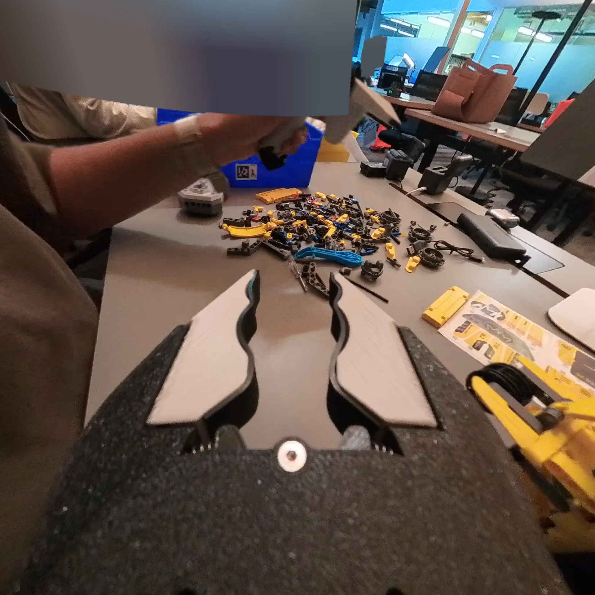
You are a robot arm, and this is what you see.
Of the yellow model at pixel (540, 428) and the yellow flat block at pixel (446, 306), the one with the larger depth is the yellow flat block.
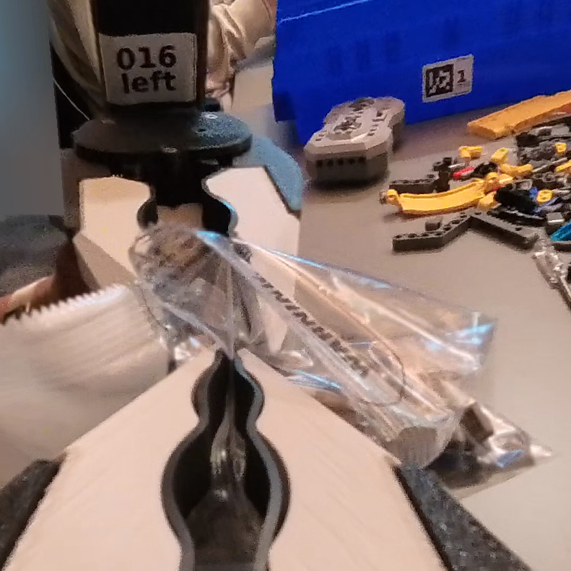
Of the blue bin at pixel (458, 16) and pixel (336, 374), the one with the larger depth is the blue bin at pixel (458, 16).
